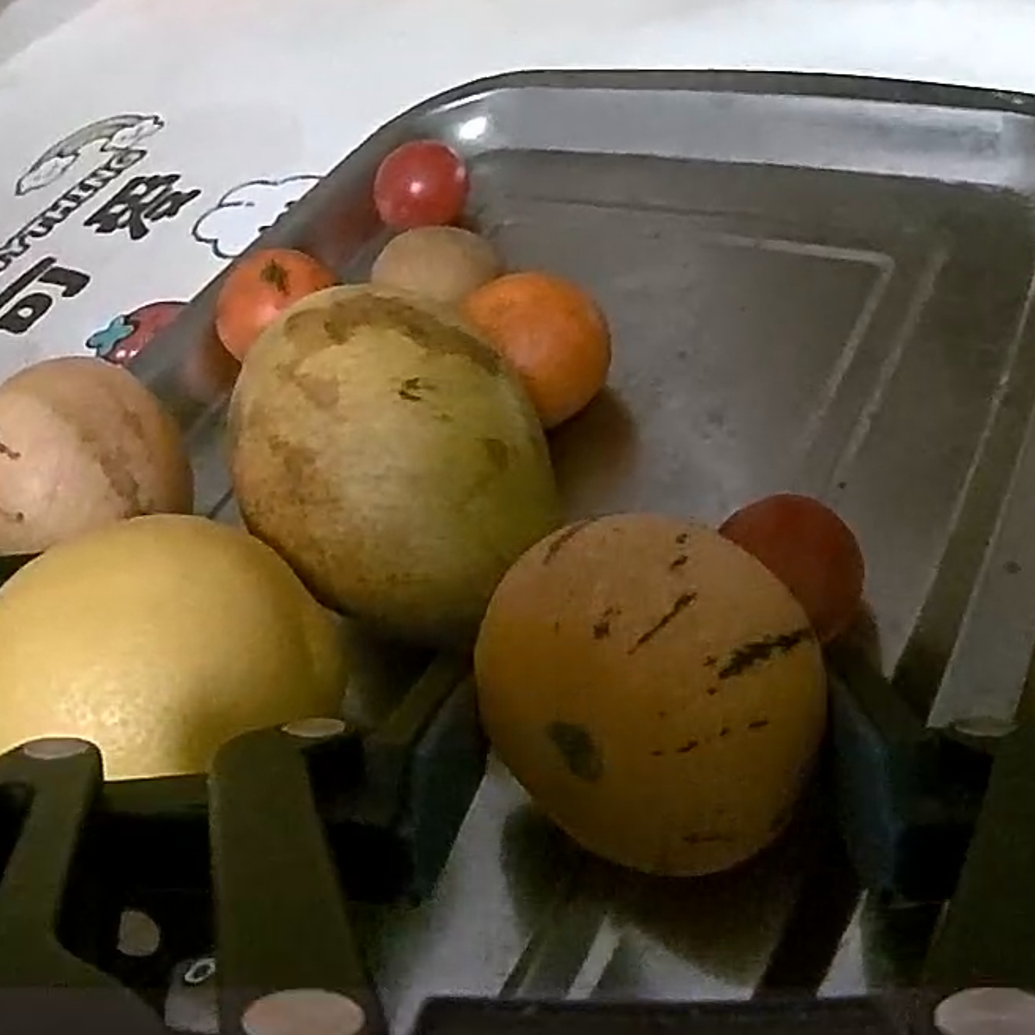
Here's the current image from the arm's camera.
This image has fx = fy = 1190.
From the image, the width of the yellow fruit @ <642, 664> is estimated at 1.6 in.
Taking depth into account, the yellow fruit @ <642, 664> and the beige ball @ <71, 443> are 4.9 in apart.
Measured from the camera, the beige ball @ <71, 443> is 7.6 in away.
